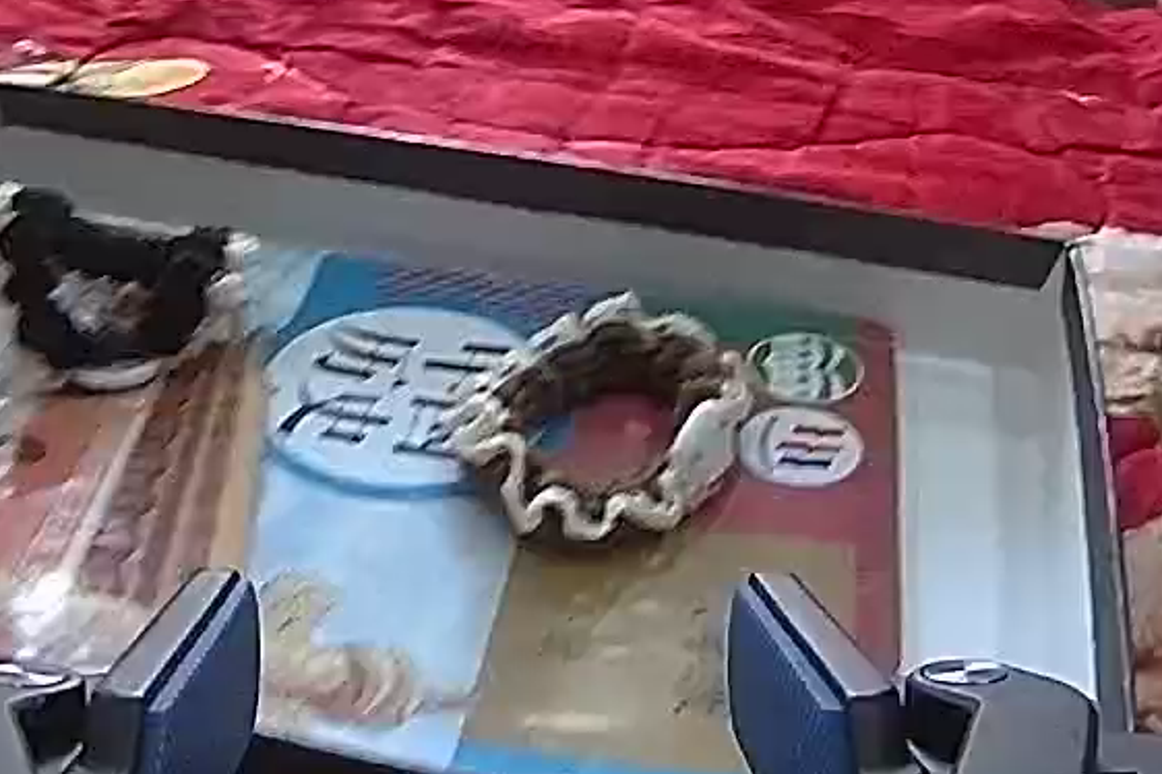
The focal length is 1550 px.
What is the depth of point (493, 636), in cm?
30.3
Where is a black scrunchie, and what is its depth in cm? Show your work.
Location: (44, 239)
Endpoints: (4, 270), (206, 315)
Size in pixels = √((206 − 4)² + (315 − 270)²) = 207 px
Physical size ≈ 5.2 cm
Distance from the camera = focal length × physical size ÷ size in pixels = 1550 × 5.2 ÷ 207 = 38.9 cm
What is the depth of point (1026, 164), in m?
0.506
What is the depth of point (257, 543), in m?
0.325
